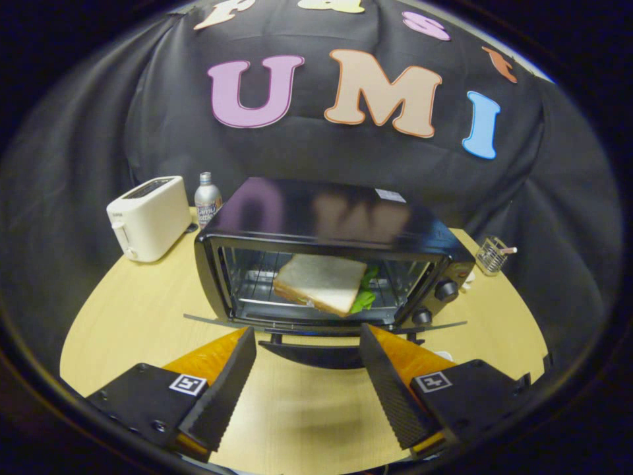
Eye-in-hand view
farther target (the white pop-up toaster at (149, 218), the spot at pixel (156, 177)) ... The spot at pixel (156, 177)
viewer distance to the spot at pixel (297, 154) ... 61.4 cm
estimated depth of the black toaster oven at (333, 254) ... 20.3 cm
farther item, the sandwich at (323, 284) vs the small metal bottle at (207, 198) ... The small metal bottle
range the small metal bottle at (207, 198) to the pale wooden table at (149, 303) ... 27.5 cm
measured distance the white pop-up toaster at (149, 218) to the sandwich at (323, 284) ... 39.2 cm
